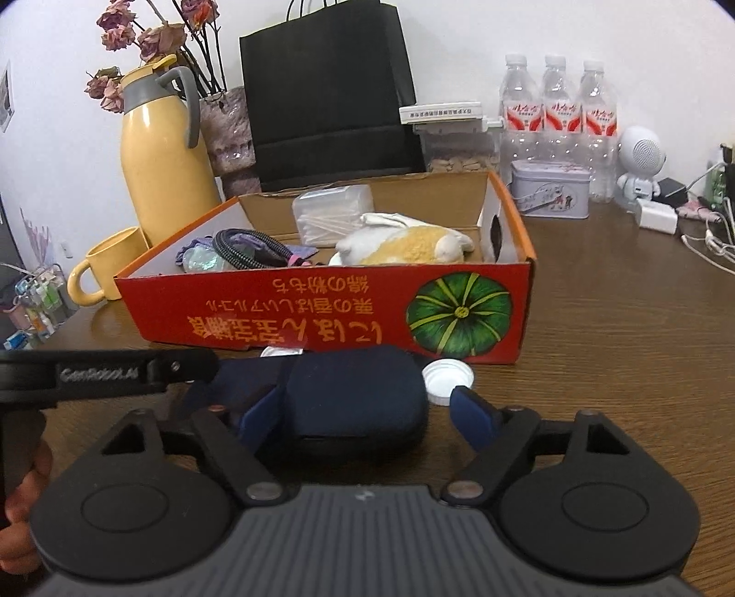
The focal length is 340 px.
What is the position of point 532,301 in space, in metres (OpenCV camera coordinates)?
(0.132, -0.005, 0.250)

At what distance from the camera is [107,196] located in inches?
33.27

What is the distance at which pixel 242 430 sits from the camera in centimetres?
9.6

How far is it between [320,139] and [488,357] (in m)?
0.41

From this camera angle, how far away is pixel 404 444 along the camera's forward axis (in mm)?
152

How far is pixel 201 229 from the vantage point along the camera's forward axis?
360 millimetres

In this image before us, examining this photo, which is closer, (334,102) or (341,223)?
(341,223)

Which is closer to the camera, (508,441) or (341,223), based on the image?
(508,441)

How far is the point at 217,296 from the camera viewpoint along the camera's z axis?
21.8 centimetres

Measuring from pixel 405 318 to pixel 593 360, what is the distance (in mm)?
129

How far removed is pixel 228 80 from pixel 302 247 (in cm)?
44.7

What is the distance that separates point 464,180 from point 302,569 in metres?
0.38

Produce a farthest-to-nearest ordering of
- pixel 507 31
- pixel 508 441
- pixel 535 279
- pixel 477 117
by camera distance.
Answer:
1. pixel 507 31
2. pixel 477 117
3. pixel 535 279
4. pixel 508 441

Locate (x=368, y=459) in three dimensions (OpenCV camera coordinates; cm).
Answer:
(0.1, 7.6, 16.1)

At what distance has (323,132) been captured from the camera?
45.4cm

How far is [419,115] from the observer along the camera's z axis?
1.150 feet

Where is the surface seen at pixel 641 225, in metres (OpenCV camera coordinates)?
(0.362, -0.109, 0.334)

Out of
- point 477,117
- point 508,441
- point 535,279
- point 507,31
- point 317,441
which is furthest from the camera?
point 507,31

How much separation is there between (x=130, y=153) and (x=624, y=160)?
730 mm

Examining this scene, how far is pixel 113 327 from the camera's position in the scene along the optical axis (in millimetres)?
331

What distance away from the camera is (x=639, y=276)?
9.80 inches

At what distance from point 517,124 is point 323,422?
0.47 meters
